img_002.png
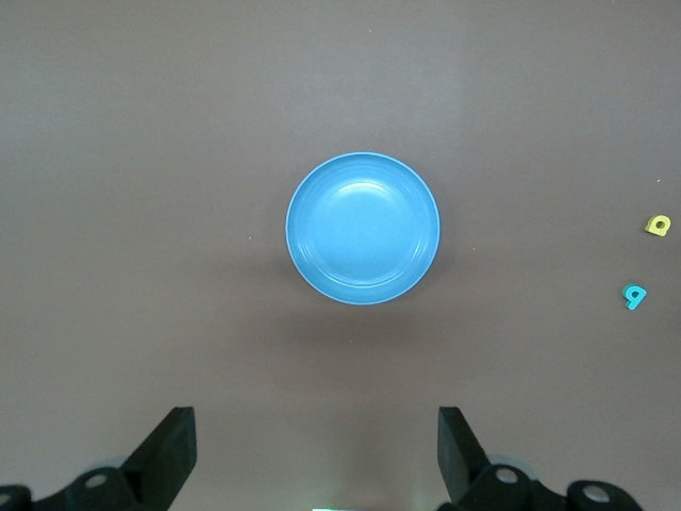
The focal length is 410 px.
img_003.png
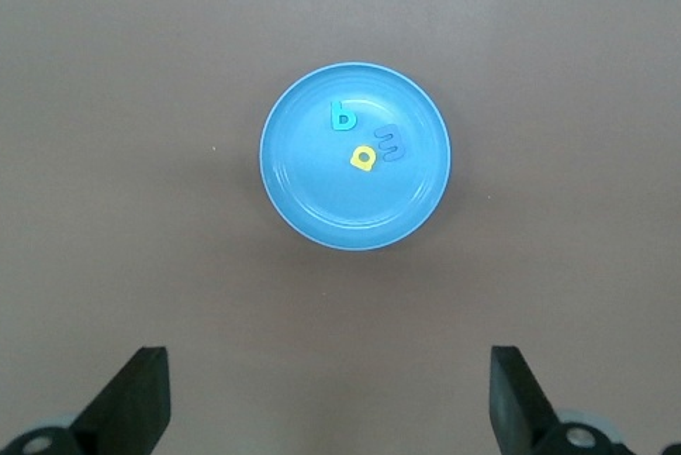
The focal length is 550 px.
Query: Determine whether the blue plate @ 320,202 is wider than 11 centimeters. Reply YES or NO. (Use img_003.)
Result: YES
